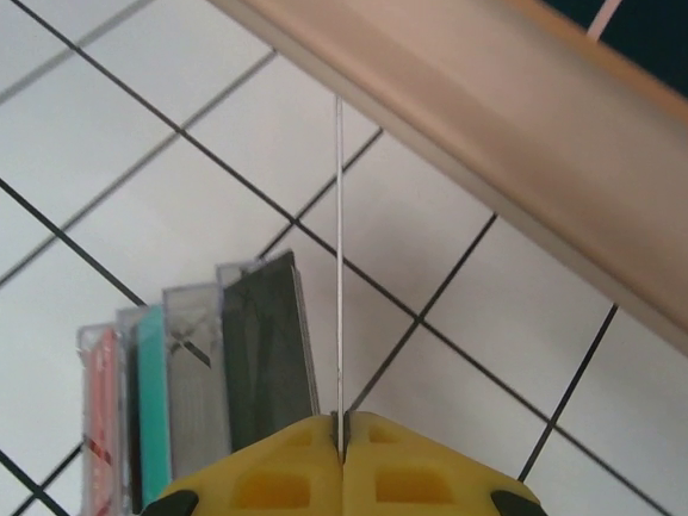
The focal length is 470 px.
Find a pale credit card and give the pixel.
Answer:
(339,278)

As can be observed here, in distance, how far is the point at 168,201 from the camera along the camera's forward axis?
11.53 inches

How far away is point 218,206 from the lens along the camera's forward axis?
0.297m

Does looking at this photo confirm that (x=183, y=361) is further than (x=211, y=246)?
No

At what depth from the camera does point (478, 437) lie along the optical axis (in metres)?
0.270

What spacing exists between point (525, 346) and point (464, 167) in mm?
130

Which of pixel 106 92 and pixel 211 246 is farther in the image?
pixel 106 92

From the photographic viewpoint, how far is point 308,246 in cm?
29.7

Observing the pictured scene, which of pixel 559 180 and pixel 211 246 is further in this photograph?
pixel 559 180

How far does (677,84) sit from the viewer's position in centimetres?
23.3

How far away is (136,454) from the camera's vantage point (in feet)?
0.640

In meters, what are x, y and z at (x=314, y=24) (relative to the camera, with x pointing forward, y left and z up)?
(0.345, 0.022, 0.170)

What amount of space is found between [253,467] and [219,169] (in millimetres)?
262

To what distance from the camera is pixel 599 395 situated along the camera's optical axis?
0.957 ft

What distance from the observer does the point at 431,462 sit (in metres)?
0.070

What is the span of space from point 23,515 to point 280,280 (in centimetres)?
18.4

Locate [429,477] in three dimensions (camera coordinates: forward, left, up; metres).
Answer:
(0.069, -0.013, -0.033)

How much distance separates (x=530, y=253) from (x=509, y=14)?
14.7 centimetres
